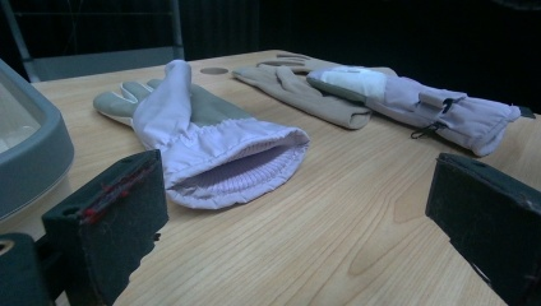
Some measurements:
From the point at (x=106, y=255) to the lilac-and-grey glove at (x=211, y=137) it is 14.9 centimetres.
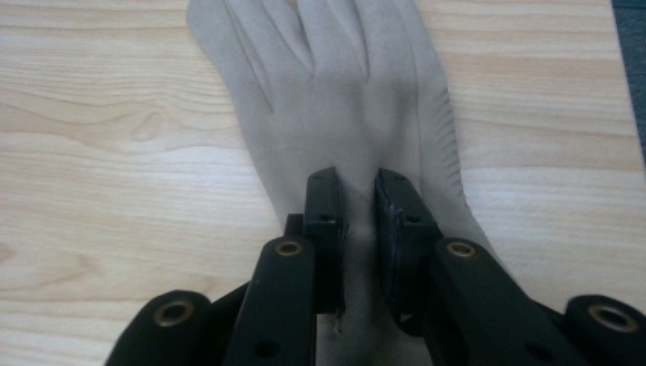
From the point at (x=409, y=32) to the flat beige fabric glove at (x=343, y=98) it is 3.9 centimetres.
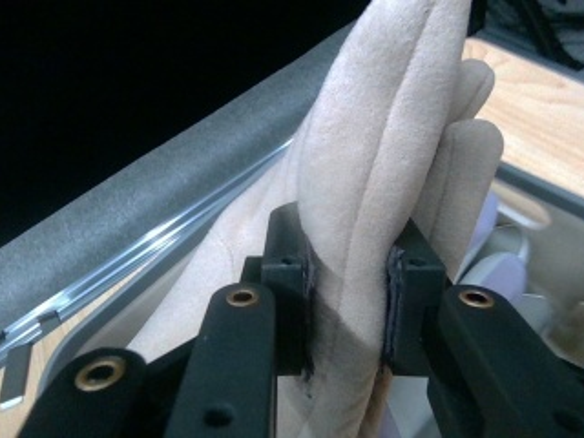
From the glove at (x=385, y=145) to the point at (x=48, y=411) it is 7.0 centimetres.
